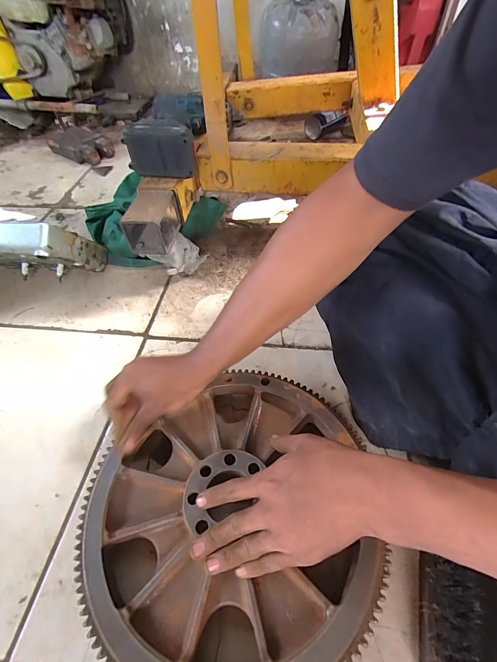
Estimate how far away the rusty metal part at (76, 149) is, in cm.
103.6
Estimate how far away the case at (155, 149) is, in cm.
54.7
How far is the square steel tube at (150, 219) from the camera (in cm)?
54.6
